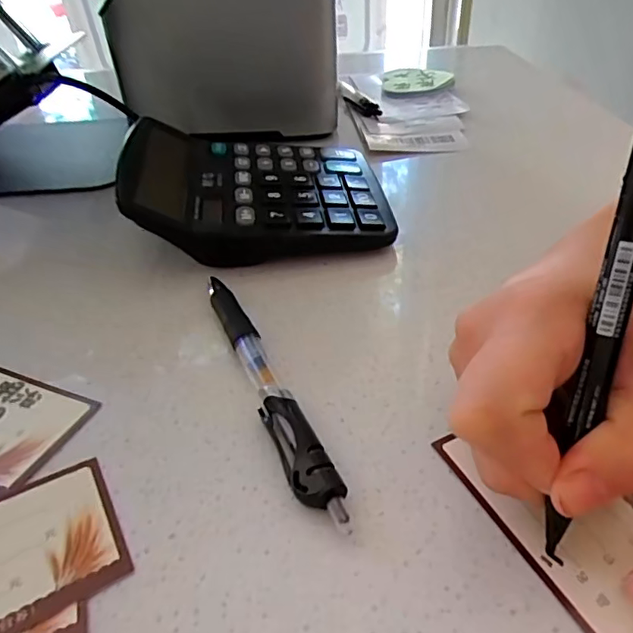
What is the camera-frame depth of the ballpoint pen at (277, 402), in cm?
21.8
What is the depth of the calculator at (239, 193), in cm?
31.5
